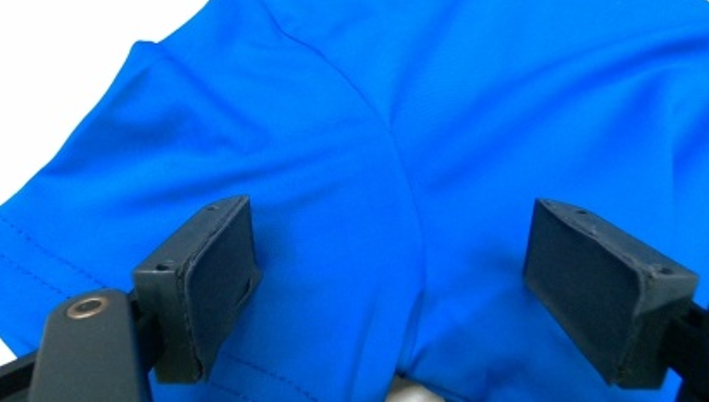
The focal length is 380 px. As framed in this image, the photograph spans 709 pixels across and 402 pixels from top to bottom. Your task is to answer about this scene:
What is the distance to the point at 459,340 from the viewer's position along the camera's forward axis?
11.2 centimetres

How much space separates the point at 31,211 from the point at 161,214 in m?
0.039

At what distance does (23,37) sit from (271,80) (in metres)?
0.095

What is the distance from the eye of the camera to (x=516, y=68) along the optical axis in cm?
15.4

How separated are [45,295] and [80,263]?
14 millimetres

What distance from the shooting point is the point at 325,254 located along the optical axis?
120mm

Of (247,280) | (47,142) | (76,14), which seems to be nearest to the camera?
(247,280)

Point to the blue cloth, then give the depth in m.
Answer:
(380, 125), 0.138 m

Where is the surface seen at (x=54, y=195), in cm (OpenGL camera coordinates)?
(-9.5, 0.2, -11.9)

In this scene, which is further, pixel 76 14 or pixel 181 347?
pixel 76 14

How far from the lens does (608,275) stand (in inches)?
2.75

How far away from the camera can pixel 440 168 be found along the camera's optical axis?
0.441 feet

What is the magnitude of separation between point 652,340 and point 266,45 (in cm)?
15.0

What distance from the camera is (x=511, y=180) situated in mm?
135

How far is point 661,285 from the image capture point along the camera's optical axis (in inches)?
2.42

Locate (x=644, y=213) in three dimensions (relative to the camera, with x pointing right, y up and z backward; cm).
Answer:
(10.0, -0.4, -12.7)

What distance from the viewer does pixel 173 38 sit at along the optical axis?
0.482ft

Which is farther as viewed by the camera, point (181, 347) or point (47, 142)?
point (47, 142)
